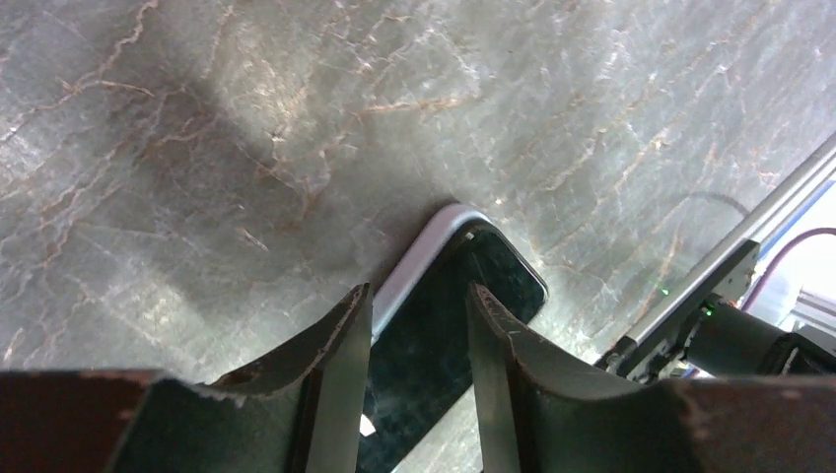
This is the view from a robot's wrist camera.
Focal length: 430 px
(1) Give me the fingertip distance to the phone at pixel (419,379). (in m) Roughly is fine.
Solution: 0.06m
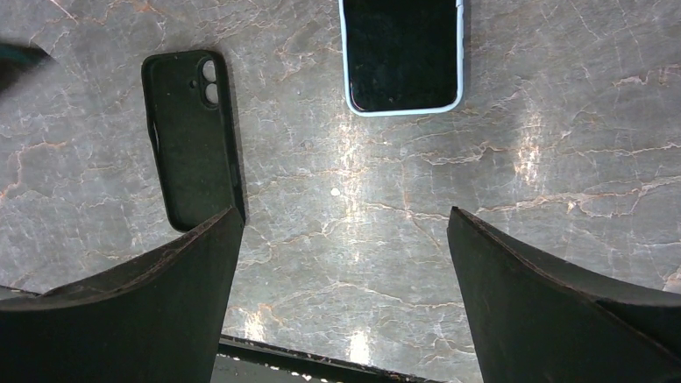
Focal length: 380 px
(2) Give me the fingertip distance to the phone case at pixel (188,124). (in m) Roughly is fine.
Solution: 0.22m
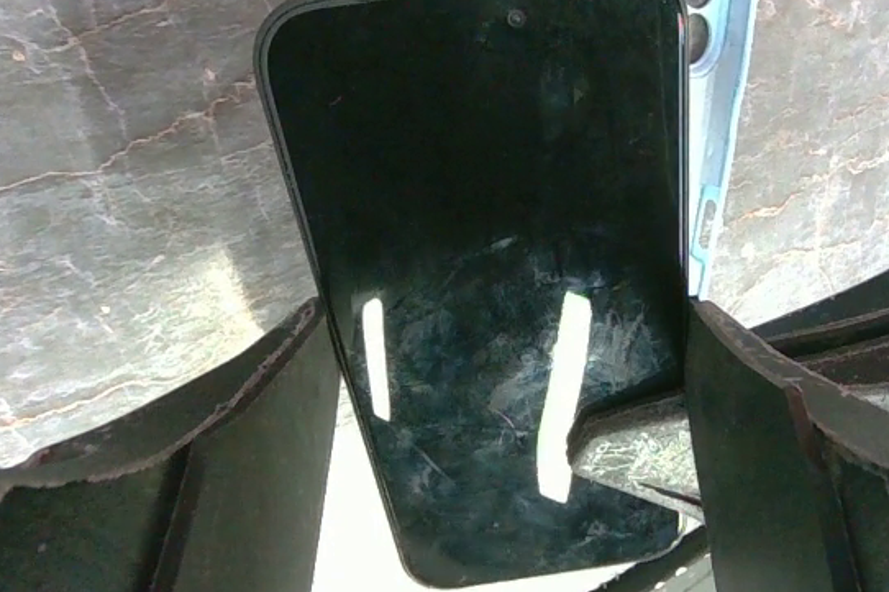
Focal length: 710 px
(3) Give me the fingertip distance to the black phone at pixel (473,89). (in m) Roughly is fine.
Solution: 0.05m
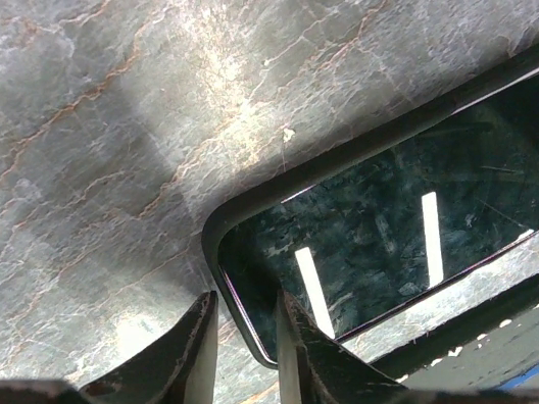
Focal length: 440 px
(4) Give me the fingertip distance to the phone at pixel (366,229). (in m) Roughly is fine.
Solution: 0.05m
